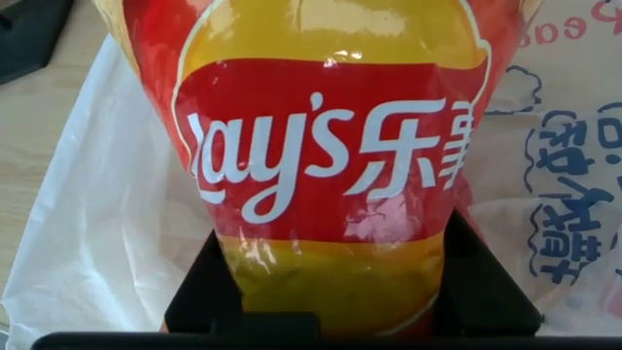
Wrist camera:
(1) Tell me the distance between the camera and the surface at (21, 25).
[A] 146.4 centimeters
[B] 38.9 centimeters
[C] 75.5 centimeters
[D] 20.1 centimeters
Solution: B
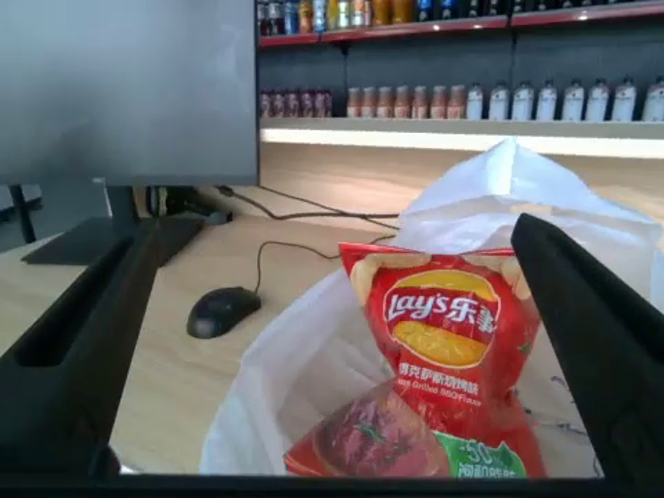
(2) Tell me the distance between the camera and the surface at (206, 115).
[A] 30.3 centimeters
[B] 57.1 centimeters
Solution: B
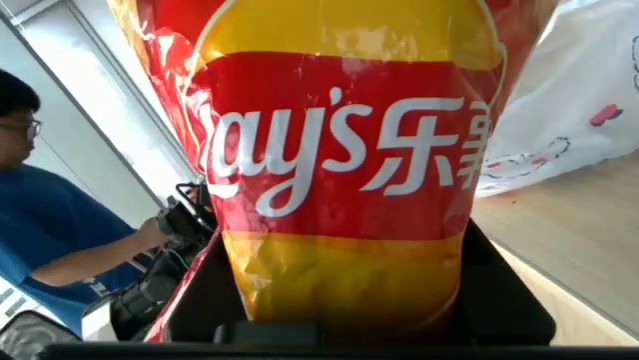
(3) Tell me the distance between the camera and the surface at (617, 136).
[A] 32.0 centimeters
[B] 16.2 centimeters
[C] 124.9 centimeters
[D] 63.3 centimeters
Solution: A
